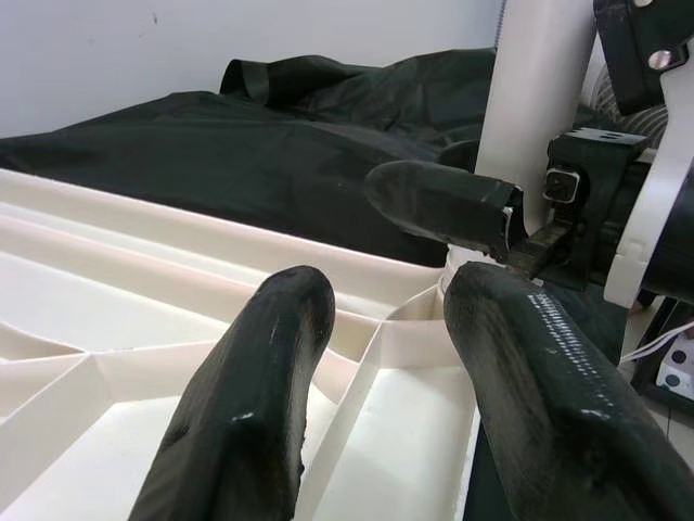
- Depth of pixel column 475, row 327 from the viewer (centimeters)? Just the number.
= 8.1
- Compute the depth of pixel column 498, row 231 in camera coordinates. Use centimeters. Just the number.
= 15.8
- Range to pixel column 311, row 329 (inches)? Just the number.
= 3.3
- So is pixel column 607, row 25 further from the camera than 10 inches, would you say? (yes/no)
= no
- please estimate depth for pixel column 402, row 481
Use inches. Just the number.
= 6.4
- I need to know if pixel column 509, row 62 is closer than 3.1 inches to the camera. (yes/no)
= no
